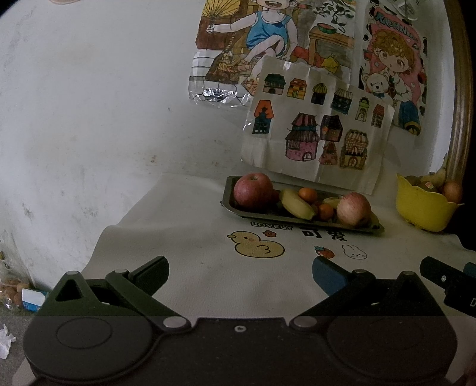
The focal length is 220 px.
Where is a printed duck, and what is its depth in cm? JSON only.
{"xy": [257, 244], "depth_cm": 28.0}
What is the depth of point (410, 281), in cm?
7.3
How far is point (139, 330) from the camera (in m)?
0.052
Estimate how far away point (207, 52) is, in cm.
40.8
